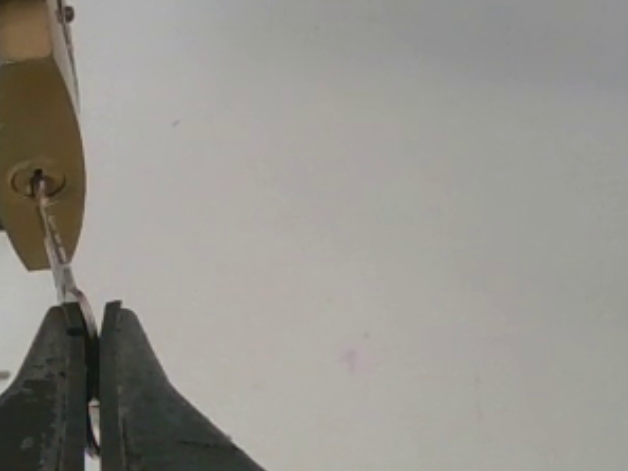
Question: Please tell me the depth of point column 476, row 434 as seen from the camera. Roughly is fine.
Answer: 363 mm

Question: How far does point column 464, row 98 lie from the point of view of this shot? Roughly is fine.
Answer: 423 mm

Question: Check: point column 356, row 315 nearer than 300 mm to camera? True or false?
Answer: False

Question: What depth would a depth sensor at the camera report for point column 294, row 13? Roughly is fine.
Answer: 480 mm

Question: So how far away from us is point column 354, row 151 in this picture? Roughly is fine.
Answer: 433 mm

